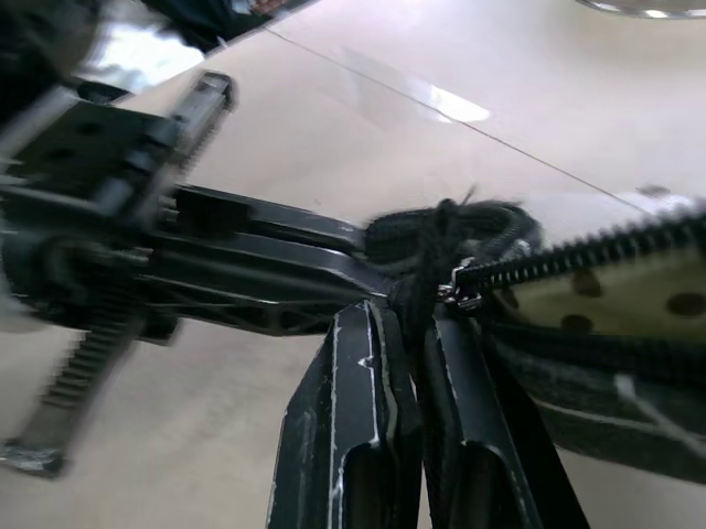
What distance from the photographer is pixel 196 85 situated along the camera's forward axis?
12.7 cm

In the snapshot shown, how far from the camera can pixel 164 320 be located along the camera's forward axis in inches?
4.54

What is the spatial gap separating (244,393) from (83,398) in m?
0.092

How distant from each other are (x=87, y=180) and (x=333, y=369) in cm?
7.1

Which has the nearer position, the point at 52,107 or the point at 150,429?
the point at 52,107

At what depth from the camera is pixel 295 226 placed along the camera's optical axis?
10.7 cm

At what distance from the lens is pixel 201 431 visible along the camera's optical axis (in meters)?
0.182

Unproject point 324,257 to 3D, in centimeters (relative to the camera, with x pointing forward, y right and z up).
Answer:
(10.4, -0.5, 0.2)

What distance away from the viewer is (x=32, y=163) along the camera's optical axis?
9.5 centimetres

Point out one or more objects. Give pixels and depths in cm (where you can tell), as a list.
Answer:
- metal slider [455, 292]: 8.2 cm
- dark pull cord [441, 236]

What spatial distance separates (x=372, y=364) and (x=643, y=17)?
348 mm

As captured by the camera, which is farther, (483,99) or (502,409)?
(483,99)

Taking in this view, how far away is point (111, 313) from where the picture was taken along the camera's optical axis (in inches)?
4.24

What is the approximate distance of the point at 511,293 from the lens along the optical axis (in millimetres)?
72

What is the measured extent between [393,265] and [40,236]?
76mm

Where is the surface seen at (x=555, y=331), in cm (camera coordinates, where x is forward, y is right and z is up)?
(6.8, 3.3, -1.1)

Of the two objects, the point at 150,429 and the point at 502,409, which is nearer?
the point at 502,409

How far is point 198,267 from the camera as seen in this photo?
104mm
